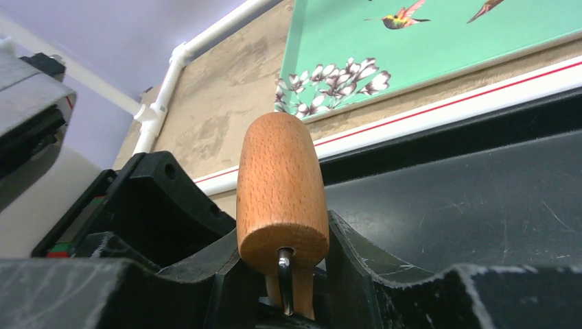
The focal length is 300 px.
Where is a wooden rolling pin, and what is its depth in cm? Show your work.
Pixel: (281, 207)
Edges: (237, 215), (327, 215)
Size in the image = 327 - 237 = 90 px
Real size: about 2.7 cm
Distance from the camera = focal length * real size / size in the image = 300 * 2.7 / 90 = 9.0 cm
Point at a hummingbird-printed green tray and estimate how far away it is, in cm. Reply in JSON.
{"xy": [370, 48], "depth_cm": 32.2}
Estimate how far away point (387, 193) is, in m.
0.239
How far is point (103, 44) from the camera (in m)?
0.688
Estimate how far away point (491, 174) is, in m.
0.199
